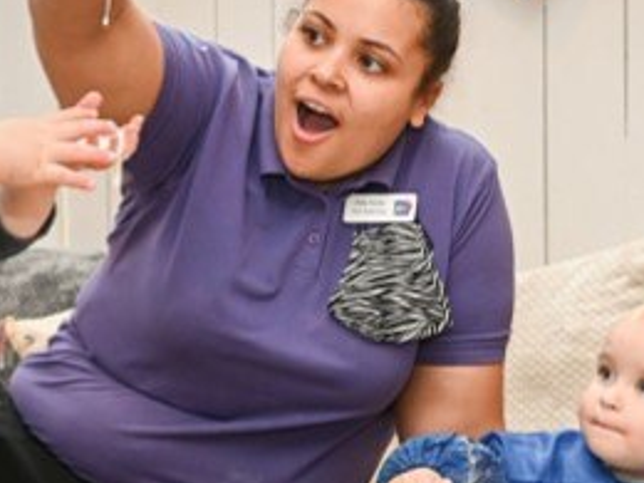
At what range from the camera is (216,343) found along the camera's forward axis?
5.40 ft

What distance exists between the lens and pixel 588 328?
8.14 feet

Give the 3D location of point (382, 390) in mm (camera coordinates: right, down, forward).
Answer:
(64, 157, 1699)

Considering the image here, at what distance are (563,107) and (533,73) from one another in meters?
0.08

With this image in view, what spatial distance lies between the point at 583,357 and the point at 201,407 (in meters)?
0.96

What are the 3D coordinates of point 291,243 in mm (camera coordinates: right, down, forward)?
(-32, 3, 1703)

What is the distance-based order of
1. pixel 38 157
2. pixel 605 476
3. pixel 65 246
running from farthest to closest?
1. pixel 65 246
2. pixel 605 476
3. pixel 38 157

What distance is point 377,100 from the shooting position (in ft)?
5.64

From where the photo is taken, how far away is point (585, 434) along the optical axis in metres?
1.65

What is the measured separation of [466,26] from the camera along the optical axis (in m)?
2.84

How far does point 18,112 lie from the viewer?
3.48 metres

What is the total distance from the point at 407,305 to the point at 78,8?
1.47ft

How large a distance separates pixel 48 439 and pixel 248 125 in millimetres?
397

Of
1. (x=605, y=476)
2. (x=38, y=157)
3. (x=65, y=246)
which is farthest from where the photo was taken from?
(x=65, y=246)

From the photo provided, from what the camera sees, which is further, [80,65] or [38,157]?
[80,65]

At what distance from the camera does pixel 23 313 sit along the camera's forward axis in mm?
2979

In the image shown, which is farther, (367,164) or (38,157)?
(367,164)

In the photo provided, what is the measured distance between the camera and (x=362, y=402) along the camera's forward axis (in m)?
1.70

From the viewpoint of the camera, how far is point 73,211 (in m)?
3.50

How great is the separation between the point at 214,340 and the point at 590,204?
1230mm

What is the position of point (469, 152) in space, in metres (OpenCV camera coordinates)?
(0.17, -0.10, 1.81)

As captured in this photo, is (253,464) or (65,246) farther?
(65,246)

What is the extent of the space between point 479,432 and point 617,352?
19 cm
